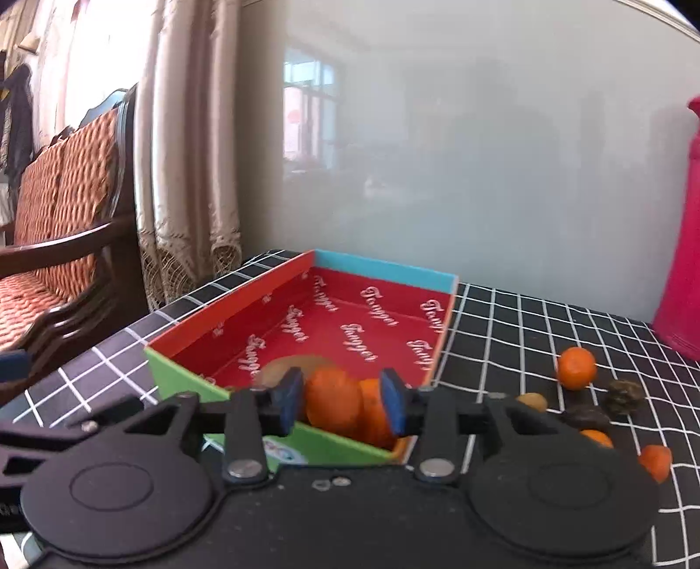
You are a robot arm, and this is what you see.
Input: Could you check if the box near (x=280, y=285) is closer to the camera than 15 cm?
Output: No.
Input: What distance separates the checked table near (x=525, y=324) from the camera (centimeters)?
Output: 35.2 cm.
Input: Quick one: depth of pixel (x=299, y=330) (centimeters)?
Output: 32.4 cm.
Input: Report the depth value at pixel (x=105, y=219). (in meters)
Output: 0.561 m.
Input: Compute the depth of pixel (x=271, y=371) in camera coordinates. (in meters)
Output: 0.176 m.
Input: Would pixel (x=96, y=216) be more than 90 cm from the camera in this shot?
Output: No.
